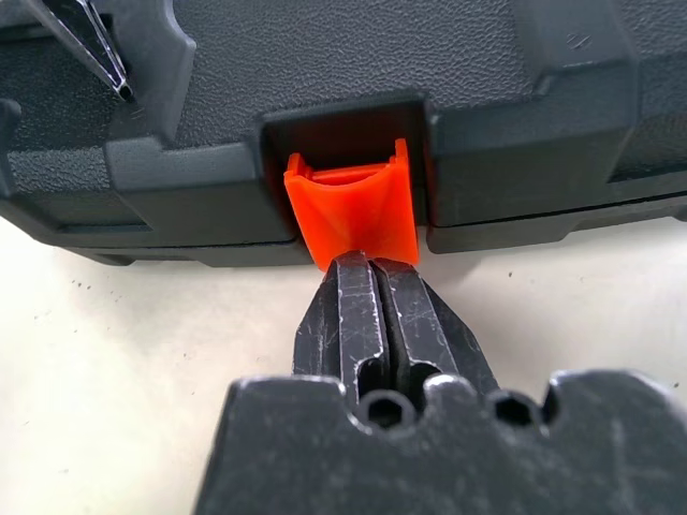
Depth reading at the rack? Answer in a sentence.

I can't answer that: there isn't a rack in the photo.

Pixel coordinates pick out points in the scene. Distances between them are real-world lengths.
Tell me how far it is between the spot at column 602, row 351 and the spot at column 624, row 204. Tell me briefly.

roughly 3.7 cm

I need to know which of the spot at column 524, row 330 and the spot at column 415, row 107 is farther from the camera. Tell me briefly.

The spot at column 524, row 330, by depth.

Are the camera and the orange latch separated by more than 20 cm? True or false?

False

